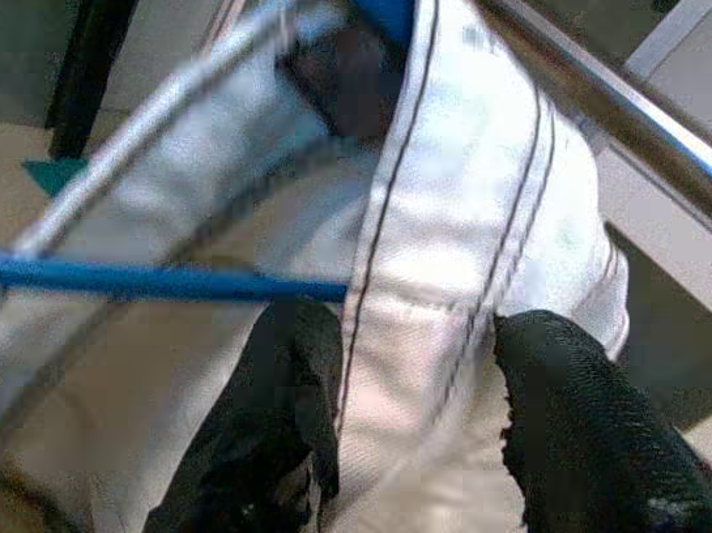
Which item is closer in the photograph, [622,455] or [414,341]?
[622,455]

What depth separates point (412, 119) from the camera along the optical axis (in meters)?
0.089

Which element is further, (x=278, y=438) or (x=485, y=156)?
(x=485, y=156)

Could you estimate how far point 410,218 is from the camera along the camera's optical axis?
0.092m

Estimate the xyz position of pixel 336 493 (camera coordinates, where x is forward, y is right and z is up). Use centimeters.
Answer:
(7.7, -0.3, -3.3)

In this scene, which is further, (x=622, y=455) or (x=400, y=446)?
(x=400, y=446)

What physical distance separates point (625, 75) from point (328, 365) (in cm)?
19.4

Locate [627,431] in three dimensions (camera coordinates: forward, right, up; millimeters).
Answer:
(60, 32, -19)

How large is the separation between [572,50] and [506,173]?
15.4 cm

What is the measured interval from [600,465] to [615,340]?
3.15 inches

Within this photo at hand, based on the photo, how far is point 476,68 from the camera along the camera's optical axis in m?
0.092

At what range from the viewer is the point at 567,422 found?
66 mm

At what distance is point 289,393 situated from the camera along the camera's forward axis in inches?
2.66

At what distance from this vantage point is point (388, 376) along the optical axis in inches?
3.87

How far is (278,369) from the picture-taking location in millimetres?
72

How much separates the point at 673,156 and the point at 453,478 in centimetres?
15.6

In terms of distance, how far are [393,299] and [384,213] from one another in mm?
16

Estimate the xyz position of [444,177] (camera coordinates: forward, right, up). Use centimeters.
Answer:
(9.2, 1.5, 1.6)

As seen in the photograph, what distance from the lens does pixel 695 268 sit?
0.633 meters

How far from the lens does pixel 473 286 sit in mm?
99
